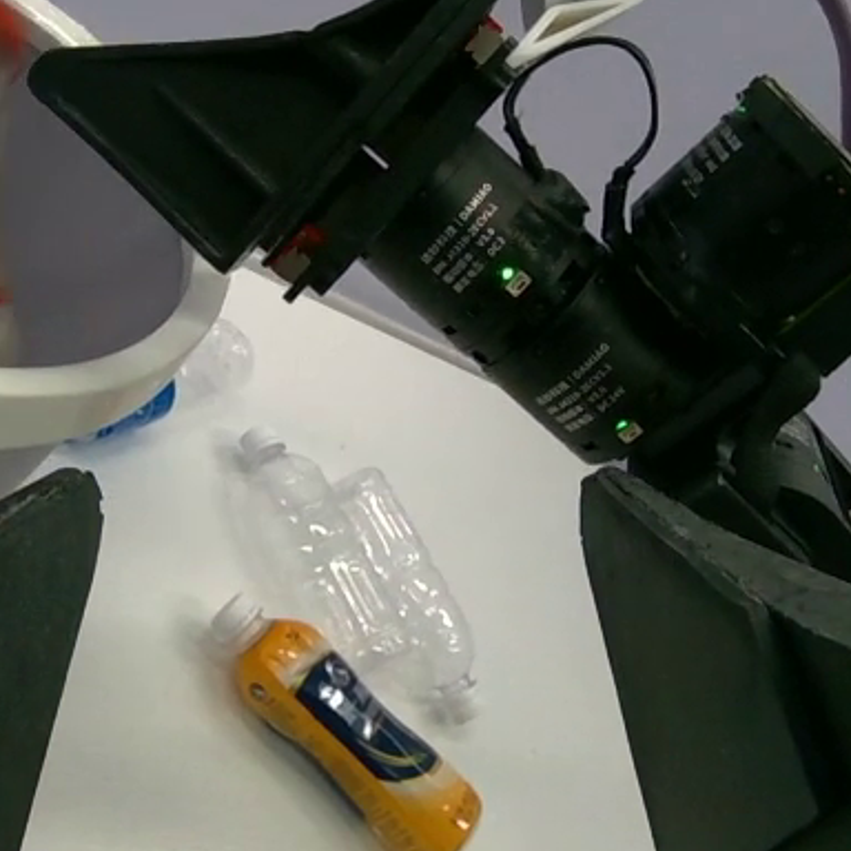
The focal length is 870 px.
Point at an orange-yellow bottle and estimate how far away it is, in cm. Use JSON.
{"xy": [415, 801], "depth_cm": 55.0}
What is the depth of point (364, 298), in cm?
97.9
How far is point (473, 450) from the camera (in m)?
0.94
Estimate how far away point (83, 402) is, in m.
0.29
